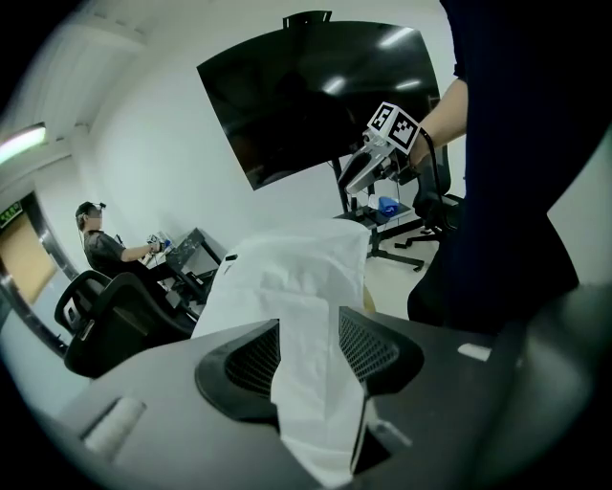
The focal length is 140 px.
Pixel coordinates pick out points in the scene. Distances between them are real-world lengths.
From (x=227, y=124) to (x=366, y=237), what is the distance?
737mm

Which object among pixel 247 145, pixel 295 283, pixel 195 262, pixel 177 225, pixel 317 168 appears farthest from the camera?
pixel 195 262

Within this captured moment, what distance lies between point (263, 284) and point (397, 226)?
1.549 m

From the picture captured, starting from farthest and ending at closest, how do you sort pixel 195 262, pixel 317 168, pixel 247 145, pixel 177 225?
pixel 195 262, pixel 177 225, pixel 317 168, pixel 247 145

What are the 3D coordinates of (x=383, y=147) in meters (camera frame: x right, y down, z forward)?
(0.146, -0.177, 0.229)

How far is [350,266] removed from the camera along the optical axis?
29.2cm

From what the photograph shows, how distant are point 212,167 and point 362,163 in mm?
1177

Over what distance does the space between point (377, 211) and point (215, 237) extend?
1.461 meters

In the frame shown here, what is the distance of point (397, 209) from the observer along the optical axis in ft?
2.566

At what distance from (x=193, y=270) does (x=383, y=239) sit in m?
2.269

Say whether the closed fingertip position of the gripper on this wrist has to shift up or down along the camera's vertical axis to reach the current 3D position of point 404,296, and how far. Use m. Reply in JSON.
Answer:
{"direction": "down", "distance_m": 0.371}

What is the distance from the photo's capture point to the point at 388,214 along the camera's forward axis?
2.554 feet

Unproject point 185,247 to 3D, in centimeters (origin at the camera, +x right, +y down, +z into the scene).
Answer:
(-106.2, 6.0, 103.3)

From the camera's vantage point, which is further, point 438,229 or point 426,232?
point 426,232

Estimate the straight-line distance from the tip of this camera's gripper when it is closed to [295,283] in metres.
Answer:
0.152

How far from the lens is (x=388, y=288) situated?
40.53 inches

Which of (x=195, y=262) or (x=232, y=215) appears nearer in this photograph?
(x=232, y=215)

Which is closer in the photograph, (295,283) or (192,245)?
(295,283)

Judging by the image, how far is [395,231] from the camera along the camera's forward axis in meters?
1.409

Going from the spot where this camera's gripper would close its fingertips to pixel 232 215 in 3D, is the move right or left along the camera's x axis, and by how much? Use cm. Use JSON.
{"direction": "left", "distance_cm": 68.1}

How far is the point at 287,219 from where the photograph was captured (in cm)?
127.7

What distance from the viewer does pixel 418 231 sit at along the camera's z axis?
1.359 m

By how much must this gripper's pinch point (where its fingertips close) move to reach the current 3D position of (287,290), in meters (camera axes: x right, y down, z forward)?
(-0.044, 0.036, 0.138)

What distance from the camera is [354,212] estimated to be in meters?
0.833

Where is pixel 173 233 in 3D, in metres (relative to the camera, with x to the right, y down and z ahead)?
(-1.458, -0.082, 1.239)

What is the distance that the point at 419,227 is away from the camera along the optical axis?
139.3 cm

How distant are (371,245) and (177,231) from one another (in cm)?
205.5
